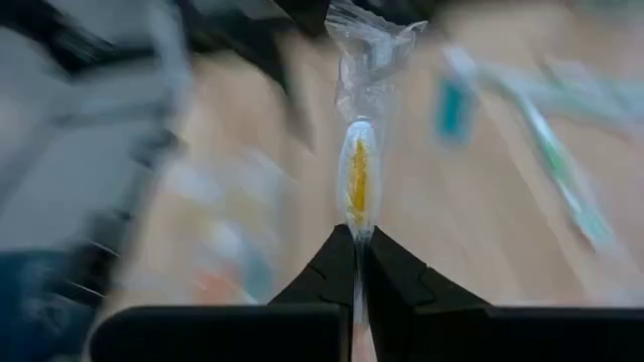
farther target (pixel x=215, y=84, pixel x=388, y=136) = Pixel x=215, y=84
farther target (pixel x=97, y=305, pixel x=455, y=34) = Pixel x=455, y=34
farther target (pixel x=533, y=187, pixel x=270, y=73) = Pixel x=270, y=73
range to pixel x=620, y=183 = 295 millimetres
